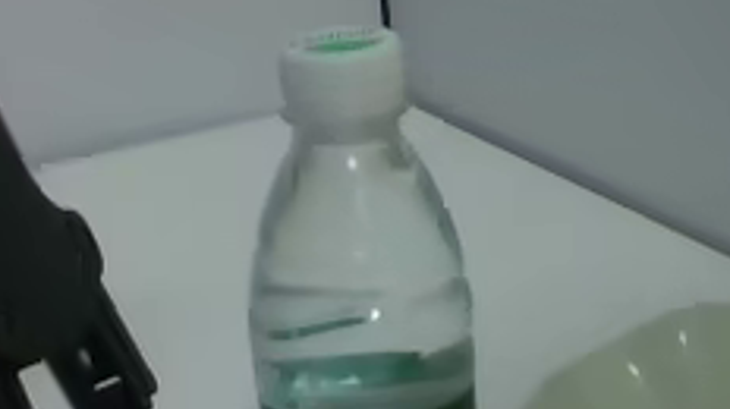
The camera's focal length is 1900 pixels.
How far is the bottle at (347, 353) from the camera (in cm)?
51.0
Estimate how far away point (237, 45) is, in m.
1.007
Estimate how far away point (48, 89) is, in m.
0.965
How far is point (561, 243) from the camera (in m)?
0.834
